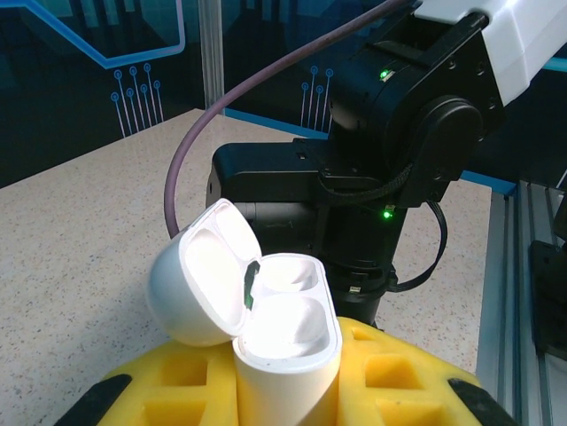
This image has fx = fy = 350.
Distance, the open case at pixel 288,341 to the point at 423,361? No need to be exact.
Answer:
About 0.03 m apart.
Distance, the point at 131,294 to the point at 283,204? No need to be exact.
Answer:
About 0.28 m apart.
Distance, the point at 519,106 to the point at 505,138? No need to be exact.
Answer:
About 0.06 m apart.
